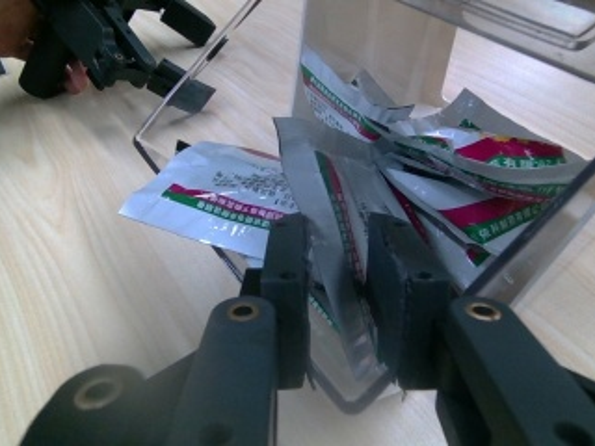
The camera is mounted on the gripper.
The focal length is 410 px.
[request] Compared with pixel (64, 246), is pixel (555, 118) closer to the camera? (Y/N)
[reply] N
[request] Which of pixel (277, 285) and pixel (79, 274) is at the greater distance from the camera?
[reply] pixel (79, 274)
[request] Tell me how far into the scene pixel (517, 149) sits, measured from the camera.
[reply] roughly 0.121 metres
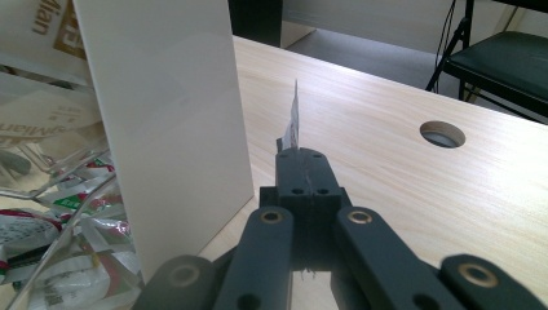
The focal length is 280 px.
[request] Compared with pixel (154, 234), is pixel (230, 167) closer to the camera? (Y/N)
[reply] N
[request] Which of pixel (135, 280) and pixel (146, 225) is at the greater distance from the camera?
[reply] pixel (135, 280)
[request] Tell me how far into the scene pixel (499, 26) sits, measured from the camera.
[reply] roughly 1.259 metres
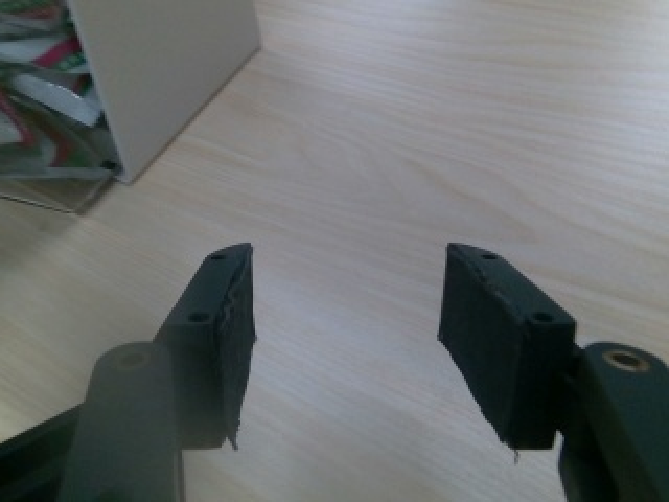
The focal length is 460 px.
[request] Compared with pixel (414, 314), is pixel (220, 116) closer to the camera? (Y/N)
[reply] N
[request] Which of pixel (251, 385) and pixel (245, 201) is at the greater distance from the camera?
[reply] pixel (245, 201)
[request] Tell me how far into the scene pixel (335, 235) sits, measured from the camera.
[reply] roughly 0.197 metres
